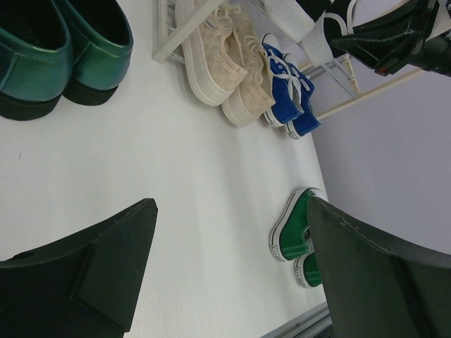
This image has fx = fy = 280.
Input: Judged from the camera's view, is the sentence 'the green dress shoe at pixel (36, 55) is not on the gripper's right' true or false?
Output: true
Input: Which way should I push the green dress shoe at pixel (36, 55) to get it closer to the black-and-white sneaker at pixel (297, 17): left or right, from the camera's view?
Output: right
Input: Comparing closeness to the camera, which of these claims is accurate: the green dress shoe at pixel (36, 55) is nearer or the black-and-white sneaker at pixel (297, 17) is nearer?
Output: the green dress shoe is nearer
